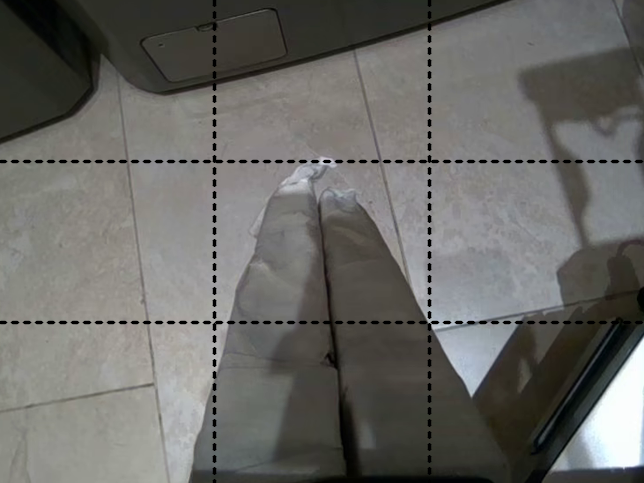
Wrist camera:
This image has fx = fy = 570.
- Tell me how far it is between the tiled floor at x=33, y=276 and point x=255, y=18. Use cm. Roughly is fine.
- 43 centimetres
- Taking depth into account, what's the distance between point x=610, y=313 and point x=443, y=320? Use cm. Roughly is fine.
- 18 centimetres
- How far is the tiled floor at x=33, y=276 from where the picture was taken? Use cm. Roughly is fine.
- 73 centimetres
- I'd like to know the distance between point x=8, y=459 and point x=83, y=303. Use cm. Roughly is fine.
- 21 centimetres
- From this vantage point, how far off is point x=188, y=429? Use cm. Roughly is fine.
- 69 centimetres
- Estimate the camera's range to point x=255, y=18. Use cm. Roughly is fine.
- 64 centimetres
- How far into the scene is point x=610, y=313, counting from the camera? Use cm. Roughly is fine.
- 68 centimetres
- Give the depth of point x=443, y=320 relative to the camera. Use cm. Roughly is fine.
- 70 centimetres
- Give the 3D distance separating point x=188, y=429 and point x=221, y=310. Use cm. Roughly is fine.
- 15 centimetres
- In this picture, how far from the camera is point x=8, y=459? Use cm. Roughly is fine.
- 69 centimetres
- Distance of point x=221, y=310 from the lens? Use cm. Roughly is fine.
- 71 centimetres
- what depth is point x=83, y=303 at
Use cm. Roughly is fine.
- 72 centimetres
